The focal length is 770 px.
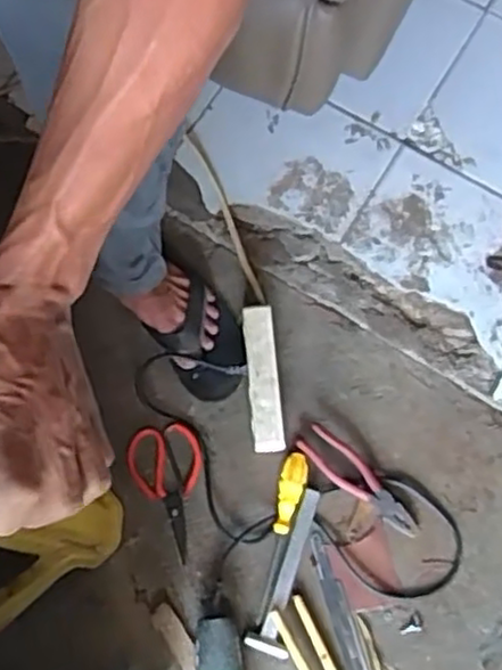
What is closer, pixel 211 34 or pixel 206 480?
pixel 211 34

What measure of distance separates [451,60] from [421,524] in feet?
2.40

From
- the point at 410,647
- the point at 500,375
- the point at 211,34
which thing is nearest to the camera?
the point at 211,34

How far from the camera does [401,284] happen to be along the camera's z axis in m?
1.15

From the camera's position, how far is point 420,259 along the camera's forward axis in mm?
1150

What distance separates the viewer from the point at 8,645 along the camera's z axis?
1026 millimetres

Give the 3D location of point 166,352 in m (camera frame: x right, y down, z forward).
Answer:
(-0.119, 0.025, 1.081)

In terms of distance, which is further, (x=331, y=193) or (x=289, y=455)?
(x=331, y=193)

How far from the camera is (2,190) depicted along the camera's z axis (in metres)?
1.19

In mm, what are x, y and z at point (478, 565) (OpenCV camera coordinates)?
(301, 306, 1042)

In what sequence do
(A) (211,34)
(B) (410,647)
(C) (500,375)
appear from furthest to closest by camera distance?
(C) (500,375), (B) (410,647), (A) (211,34)

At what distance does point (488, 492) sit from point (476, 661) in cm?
21.6

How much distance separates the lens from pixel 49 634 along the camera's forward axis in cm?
102.3

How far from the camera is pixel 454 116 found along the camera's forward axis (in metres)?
1.21

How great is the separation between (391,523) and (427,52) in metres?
0.74

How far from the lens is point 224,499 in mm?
1055

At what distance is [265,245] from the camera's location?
3.785 feet

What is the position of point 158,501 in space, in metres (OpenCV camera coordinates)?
(-0.126, 0.226, 1.043)

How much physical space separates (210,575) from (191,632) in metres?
0.07

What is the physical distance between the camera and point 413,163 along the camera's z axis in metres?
1.19

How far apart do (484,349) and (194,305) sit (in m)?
0.42

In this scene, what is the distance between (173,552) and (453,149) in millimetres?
725

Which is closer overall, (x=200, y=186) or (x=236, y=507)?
(x=236, y=507)
